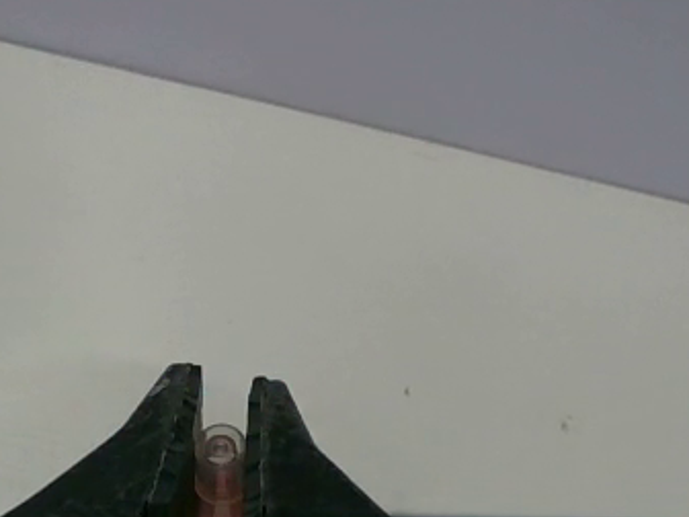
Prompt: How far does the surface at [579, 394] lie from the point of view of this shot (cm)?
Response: About 41.9cm

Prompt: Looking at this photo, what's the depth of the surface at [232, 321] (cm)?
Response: About 39.1cm

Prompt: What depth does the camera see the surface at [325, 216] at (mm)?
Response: About 429mm

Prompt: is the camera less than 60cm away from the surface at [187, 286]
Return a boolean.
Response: True

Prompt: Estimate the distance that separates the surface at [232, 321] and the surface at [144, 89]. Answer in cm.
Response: About 14.1cm

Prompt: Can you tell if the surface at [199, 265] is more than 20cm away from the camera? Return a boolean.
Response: True

